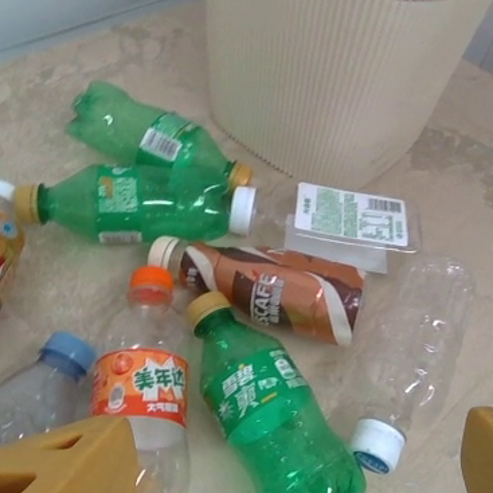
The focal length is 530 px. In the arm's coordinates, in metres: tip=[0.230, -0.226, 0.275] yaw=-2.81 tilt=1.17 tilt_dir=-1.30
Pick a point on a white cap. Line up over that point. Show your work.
White cap: at (378, 443)
Where the gripper would land: below the picture
Gap right in the picture ≈ 0.085 m
Gap up in the picture ≈ 0.080 m
Picture right, in the arm's axes = (cos(yaw), sin(yaw)) = (cos(-2.81), sin(-2.81)) = (-0.946, -0.326)
Picture up, in the arm's axes = (-sin(yaw), cos(yaw)) = (0.326, -0.946)
Move = gap right × picture right + gap up × picture up = 0.085 × (-0.946, -0.326) + 0.080 × (0.326, -0.946) = (-0.054, -0.103) m
Target = tip + move = (0.230, -0.226) + (-0.054, -0.103) = (0.176, -0.329) m
Distance to move = √((-0.054)² + (-0.103)²) = 0.116 m
Lined up already (within 0.02 m)? 0.116 ≥ 0.02, so no
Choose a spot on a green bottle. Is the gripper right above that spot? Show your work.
Green bottle: at (270, 422)
Where the gripper would land: below the picture
Gap right in the picture ≈ 0.017 m
Gap up in the picture ≈ 0.084 m
Picture right, in the arm's axes = (cos(yaw), sin(yaw)) = (cos(-2.81), sin(-2.81)) = (-0.946, -0.326)
Picture up, in the arm's axes = (-sin(yaw), cos(yaw)) = (0.326, -0.946)
Move = gap right × picture right + gap up × picture up = 0.017 × (-0.946, -0.326) + 0.084 × (0.326, -0.946) = (0.011, -0.085) m
Target = tip + move = (0.230, -0.226) + (0.011, -0.085) = (0.241, -0.311) m
Distance to move = √(0.011² + (-0.085)²) = 0.086 m
Lined up (within 0.02 m)? 0.086 ≥ 0.02, so no
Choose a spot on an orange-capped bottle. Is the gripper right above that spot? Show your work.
Orange-capped bottle: at (141, 387)
Where the gripper would land: below the picture
Gap right in the picture ≈ -0.058 m
Gap up in the picture ≈ 0.096 m
Picture right, in the arm's axes = (cos(yaw), sin(yaw)) = (cos(-2.81), sin(-2.81)) = (-0.946, -0.326)
Picture up, in the arm's axes = (-sin(yaw), cos(yaw)) = (0.326, -0.946)
Move = gap right × picture right + gap up × picture up = -0.058 × (-0.946, -0.326) + 0.096 × (0.326, -0.946) = (0.086, -0.072) m
Target = tip + move = (0.230, -0.226) + (0.086, -0.072) = (0.316, -0.298) m
Distance to move = √(0.086² + (-0.072)²) = 0.112 m
Lined up (within 0.02 m)? 0.112 ≥ 0.02, so no
